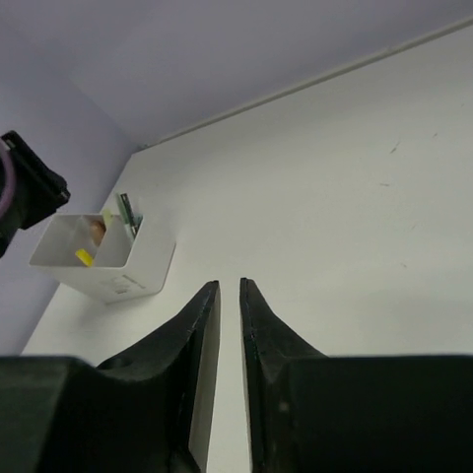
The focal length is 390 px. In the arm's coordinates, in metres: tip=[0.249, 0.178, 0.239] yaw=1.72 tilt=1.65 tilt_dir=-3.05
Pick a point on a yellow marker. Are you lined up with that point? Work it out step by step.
Yellow marker: pixel (85, 256)
Where the gripper would land if lowered straight down: (416, 443)
Gap right in the picture: about -0.326 m
Gap up in the picture: about 0.267 m
Picture right, in the arm's axes = (cos(yaw), sin(yaw)) = (cos(1.72), sin(1.72)) = (-0.149, 0.989)
Picture up, in the arm's axes = (-sin(yaw), cos(yaw)) = (-0.989, -0.149)
Move = gap right * picture right + gap up * picture up = -0.326 * (-0.149, 0.989) + 0.267 * (-0.989, -0.149) = (-0.215, -0.362) m
Target = tip + move = (0.249, 0.178) + (-0.215, -0.362) = (0.034, -0.184) m
Length of the move = sqrt((-0.215)^2 + (-0.362)^2) = 0.421 m
Lined up (within 0.02 m)? 0.421 >= 0.02, so no
